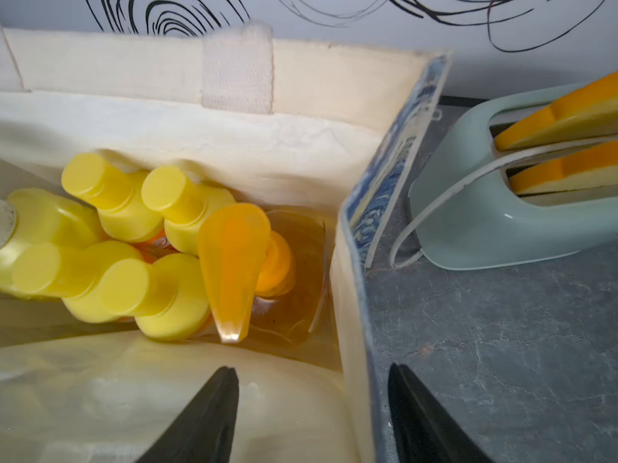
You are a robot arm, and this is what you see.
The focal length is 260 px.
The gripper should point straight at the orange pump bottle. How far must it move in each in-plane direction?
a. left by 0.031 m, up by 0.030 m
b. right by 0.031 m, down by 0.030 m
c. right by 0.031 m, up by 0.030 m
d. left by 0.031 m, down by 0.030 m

a

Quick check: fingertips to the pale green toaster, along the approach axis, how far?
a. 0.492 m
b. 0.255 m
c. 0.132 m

c

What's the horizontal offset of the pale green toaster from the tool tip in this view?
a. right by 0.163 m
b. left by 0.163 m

a

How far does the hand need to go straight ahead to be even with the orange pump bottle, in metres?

0.027 m

